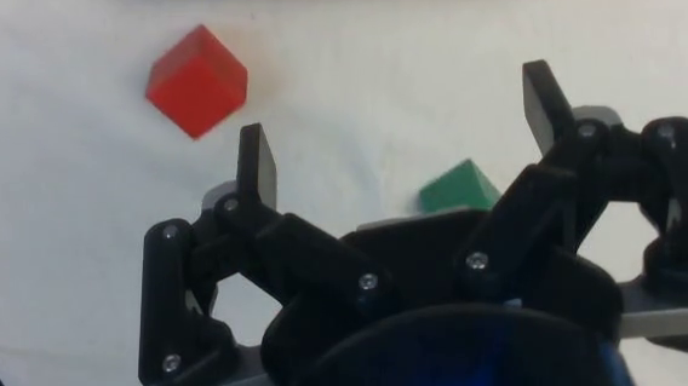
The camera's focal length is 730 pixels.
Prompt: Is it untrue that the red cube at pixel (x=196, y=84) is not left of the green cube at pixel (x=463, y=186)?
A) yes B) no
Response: A)

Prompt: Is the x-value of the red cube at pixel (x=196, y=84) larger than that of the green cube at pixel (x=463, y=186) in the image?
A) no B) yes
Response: A)

